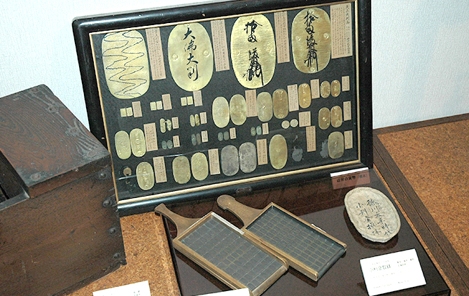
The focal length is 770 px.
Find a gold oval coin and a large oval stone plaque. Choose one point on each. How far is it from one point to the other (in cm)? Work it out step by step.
Gold oval coin: at (253, 51), depth ≈ 166.2 cm
Large oval stone plaque: at (372, 214), depth ≈ 165.7 cm
Difference across the image ≈ 43.3 cm
Depth difference = 166.2 − 165.7 = 0.5 cm
Distance = √(difference across the image² + depth difference²) = √(43.3² + 0.5²) = 43.3 cm
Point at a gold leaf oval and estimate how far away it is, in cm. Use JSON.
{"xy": [190, 56], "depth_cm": 163.8}
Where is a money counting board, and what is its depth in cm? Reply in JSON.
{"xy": [288, 236], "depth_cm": 159.4}
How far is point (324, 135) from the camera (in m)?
1.754
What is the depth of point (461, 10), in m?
1.849
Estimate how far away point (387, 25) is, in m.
1.819
